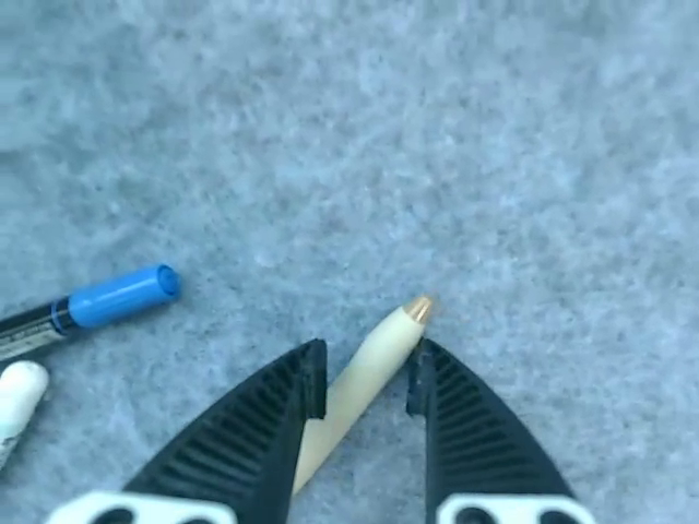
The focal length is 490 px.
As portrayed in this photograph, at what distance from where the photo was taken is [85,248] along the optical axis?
12.6 centimetres

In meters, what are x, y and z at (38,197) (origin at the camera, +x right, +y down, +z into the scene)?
(-0.081, -0.016, 0.124)

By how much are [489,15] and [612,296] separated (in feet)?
0.22

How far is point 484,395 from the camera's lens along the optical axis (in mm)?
100

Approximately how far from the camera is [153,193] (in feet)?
0.39

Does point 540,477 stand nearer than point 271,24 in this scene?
Yes

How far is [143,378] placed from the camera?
13.4 centimetres

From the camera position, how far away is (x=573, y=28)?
0.329 feet

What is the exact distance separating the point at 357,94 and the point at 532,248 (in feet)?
0.17

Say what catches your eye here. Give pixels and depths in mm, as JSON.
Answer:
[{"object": "blue-capped pen", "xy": [109, 298], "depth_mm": 119}, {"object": "cream pen", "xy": [377, 350], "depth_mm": 116}]

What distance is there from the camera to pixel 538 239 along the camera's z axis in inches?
4.41

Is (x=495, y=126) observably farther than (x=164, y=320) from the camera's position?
No

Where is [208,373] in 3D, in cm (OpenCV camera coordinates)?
(-4.1, 3.0, 13.2)

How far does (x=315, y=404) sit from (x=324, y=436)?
1.3 cm

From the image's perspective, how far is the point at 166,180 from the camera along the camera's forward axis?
0.390ft

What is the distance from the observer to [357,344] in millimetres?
124

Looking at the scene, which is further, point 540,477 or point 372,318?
point 372,318

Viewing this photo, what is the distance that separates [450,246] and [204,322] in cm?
6.6
